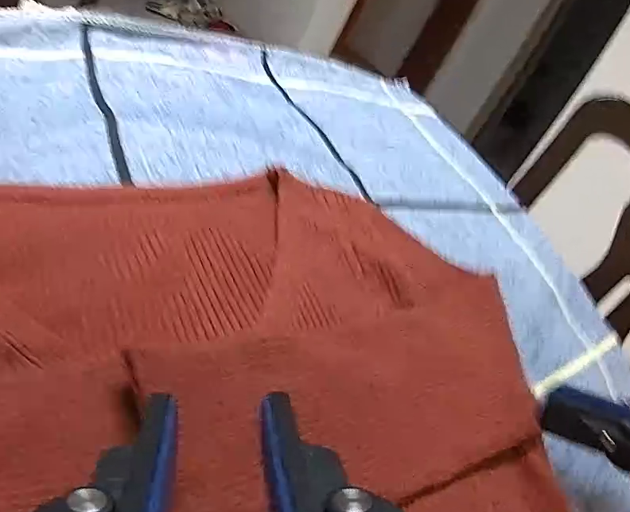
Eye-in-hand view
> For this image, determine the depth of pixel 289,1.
224.2 centimetres.
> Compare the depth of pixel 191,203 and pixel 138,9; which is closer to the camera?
Pixel 191,203.
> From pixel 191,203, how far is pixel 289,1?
236.9 centimetres.
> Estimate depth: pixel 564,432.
19.6 centimetres.
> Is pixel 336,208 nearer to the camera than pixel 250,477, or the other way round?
Pixel 250,477.
